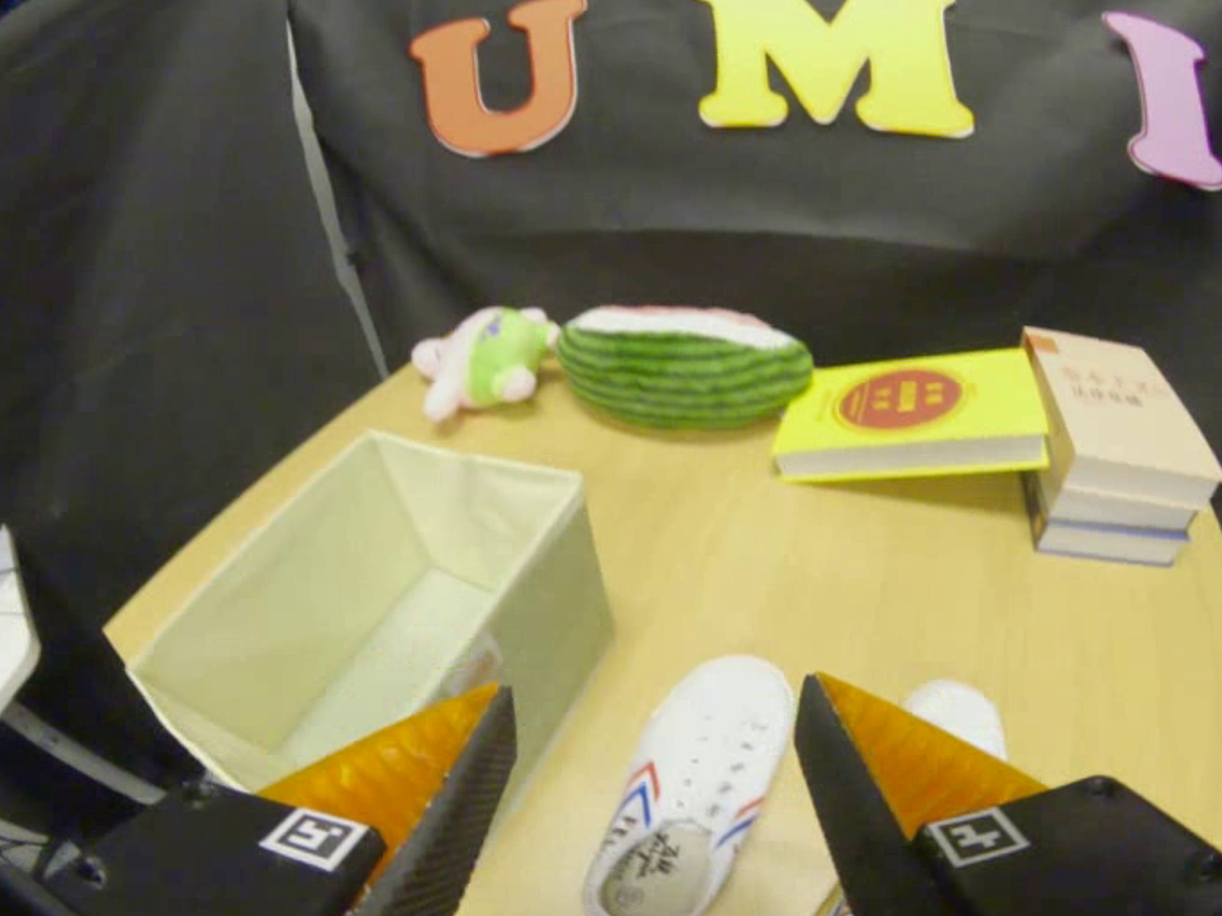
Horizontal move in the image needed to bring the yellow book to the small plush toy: left.
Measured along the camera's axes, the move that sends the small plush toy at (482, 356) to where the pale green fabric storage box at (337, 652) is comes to 5.0 cm left, 33.5 cm down and 27.0 cm back.
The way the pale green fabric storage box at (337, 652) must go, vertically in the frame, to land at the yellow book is up.
